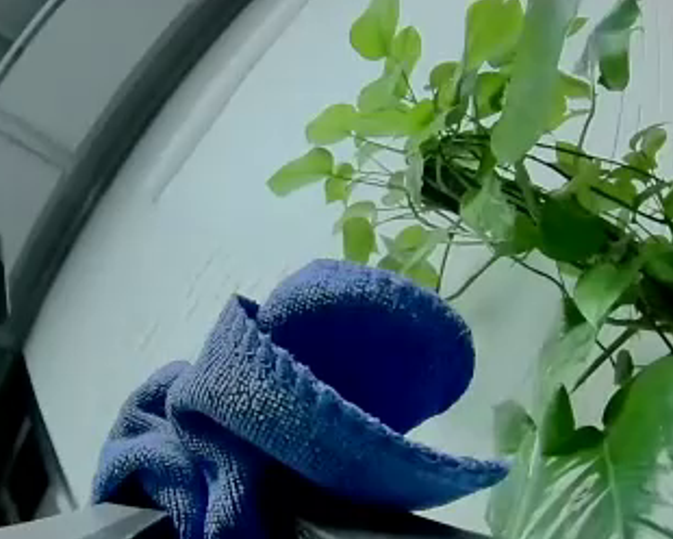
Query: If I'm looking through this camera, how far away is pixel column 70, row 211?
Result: 1.77 m
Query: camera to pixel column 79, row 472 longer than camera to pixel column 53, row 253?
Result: No
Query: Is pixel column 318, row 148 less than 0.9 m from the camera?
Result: Yes
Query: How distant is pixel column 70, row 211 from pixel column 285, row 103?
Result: 1.61 m
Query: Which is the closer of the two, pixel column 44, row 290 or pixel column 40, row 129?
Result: Pixel column 40, row 129
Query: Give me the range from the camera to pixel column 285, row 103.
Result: 1.48 m
